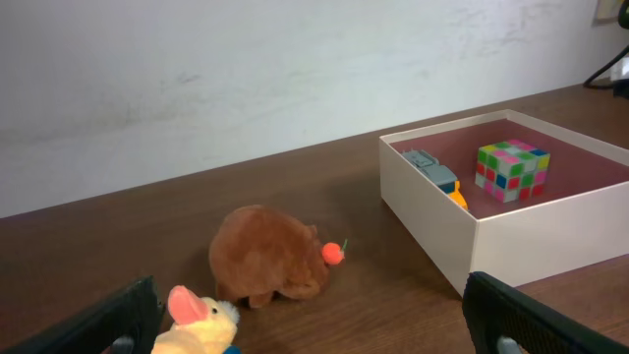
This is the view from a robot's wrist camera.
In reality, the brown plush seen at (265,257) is 4.6 in wide.
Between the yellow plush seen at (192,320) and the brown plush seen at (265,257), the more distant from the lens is the brown plush.
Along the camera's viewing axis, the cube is 14.8 in out.
